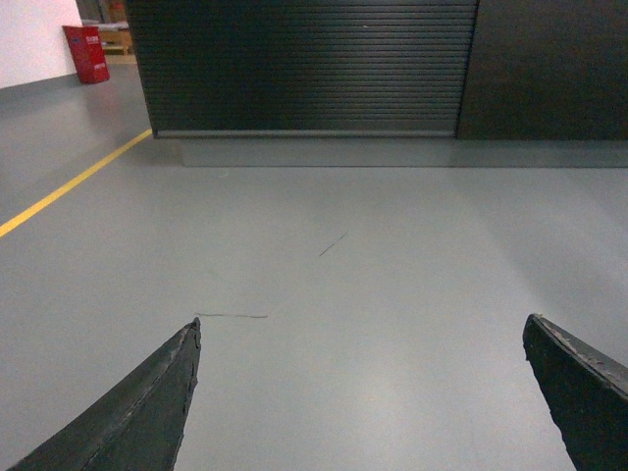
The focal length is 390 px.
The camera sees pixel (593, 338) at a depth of 91.0 centimeters.
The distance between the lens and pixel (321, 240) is 130.6 centimeters.
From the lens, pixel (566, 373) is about 8.1 centimeters away.
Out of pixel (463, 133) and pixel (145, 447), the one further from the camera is pixel (463, 133).
